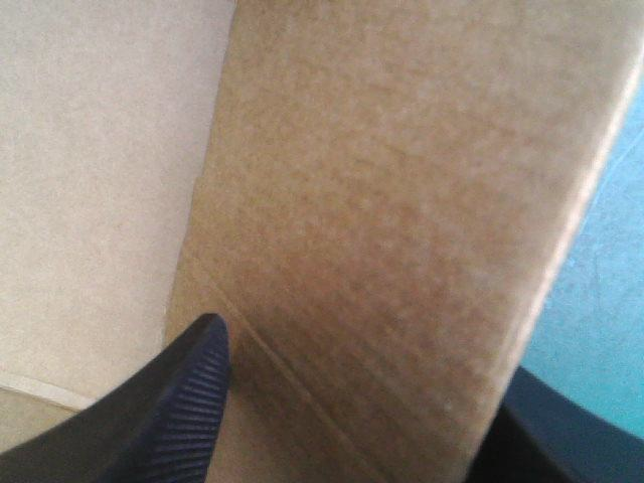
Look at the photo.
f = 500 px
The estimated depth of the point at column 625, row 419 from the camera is 7.4 inches.
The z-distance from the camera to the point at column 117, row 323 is 7.8 inches.
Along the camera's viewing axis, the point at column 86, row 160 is 7.2 inches out.
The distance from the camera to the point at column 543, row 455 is 2.6 inches.
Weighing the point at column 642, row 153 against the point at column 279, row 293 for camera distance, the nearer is the point at column 279, row 293.
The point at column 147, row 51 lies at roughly 6.8 inches from the camera.
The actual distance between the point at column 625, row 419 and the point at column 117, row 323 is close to 7.8 inches.
